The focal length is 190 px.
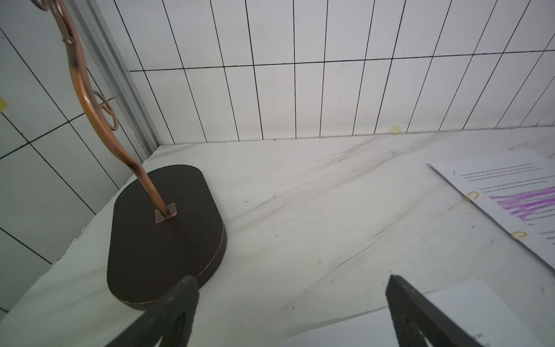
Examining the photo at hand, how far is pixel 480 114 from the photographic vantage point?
43.3cm

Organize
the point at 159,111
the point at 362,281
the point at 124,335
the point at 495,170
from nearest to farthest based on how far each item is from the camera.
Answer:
the point at 124,335, the point at 362,281, the point at 495,170, the point at 159,111

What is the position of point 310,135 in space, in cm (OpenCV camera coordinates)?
(5.4, -8.5, 45.5)

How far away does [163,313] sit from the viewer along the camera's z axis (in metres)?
0.071

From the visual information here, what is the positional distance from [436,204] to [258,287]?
0.252m

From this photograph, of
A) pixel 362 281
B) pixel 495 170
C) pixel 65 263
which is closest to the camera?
pixel 362 281

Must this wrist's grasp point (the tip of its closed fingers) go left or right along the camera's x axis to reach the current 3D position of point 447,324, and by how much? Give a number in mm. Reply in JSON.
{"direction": "right", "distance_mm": 54}

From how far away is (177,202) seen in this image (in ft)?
0.857

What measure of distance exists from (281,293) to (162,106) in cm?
41.8

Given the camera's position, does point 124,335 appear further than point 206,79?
No

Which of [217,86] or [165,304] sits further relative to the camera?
[217,86]

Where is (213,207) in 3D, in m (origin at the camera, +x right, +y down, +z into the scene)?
(-0.096, 0.041, 0.254)

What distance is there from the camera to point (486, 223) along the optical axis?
0.242 meters

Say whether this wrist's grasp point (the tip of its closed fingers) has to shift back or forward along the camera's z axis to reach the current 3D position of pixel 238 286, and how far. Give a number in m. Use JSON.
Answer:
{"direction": "forward", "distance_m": 0.101}

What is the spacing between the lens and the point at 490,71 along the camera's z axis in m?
0.382

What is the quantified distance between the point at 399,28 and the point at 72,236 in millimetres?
607

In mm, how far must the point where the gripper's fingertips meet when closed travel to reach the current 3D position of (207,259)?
138

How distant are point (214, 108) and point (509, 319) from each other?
1.631 ft

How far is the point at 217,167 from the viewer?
0.346 meters

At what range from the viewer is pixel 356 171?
326mm

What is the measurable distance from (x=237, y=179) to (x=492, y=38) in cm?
51.1

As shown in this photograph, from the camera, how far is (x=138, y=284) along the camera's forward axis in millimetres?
183

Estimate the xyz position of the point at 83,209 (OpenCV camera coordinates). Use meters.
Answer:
(-0.323, 0.052, 0.308)

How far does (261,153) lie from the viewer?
37.5 cm

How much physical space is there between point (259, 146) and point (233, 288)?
0.256 m

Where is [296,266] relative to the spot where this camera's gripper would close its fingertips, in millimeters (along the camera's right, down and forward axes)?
(10, 42, 115)

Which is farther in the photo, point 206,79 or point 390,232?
point 206,79
